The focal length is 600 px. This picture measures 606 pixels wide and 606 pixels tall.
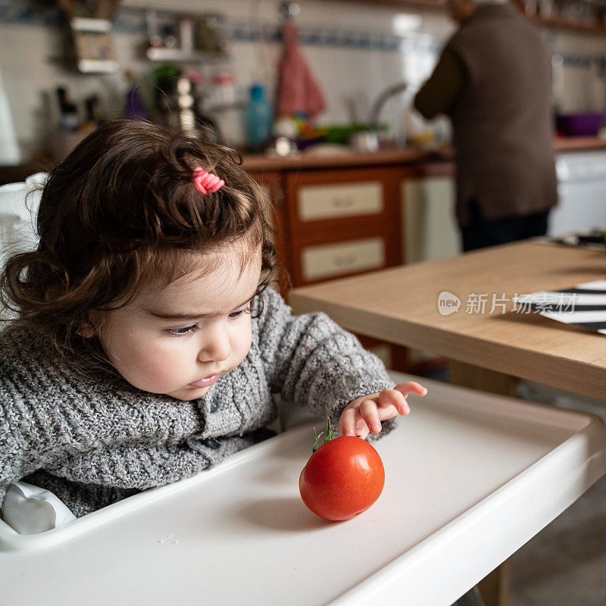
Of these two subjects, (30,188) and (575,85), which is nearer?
(30,188)

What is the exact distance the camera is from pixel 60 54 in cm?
235

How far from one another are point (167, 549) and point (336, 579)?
15cm

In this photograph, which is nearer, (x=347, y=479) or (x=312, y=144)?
(x=347, y=479)

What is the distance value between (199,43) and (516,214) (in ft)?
4.97

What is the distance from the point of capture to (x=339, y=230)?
2389 mm

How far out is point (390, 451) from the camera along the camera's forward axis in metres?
0.64

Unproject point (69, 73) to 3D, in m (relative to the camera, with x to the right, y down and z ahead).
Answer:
(-0.92, -0.91, 2.38)

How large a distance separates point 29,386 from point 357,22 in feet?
10.0

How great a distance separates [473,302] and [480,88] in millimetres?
1636

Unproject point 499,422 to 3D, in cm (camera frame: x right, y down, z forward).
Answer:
(22, 13, 67)

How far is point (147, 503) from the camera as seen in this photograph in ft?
1.90

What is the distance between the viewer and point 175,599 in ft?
1.45

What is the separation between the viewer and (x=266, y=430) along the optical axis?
32.6 inches

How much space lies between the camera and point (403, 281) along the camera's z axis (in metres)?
0.95

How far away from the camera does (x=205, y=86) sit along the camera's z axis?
8.81 ft

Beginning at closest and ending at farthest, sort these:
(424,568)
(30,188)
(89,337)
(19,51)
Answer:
(424,568)
(89,337)
(30,188)
(19,51)

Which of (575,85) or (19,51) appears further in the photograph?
(575,85)

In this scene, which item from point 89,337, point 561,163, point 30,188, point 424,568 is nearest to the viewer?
point 424,568

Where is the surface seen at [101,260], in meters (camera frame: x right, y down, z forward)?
(-0.19, -0.04, 0.56)

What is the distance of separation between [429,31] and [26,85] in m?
2.24

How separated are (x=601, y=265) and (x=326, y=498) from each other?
2.36 feet

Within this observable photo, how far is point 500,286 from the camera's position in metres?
0.89
